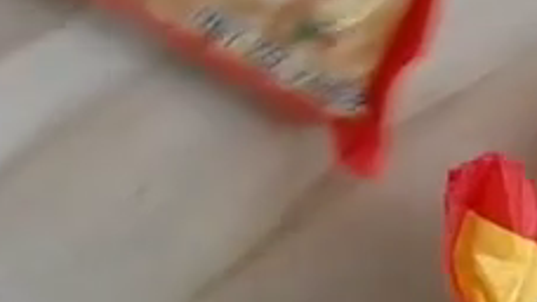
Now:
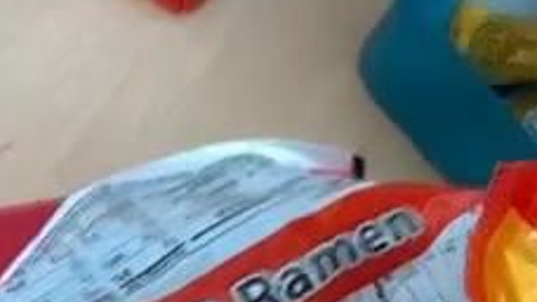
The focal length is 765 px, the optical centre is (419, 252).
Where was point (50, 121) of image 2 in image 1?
out of view
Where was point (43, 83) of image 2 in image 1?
out of view
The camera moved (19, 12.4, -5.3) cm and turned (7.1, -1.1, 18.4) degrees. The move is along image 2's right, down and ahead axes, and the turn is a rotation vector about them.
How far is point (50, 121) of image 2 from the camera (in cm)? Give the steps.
Match in image 1: out of view, so can't triangulate
Depth by eye ≈ 23.5 cm
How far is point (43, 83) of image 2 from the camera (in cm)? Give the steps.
Match in image 1: out of view, so can't triangulate
Depth by eye ≈ 23.6 cm
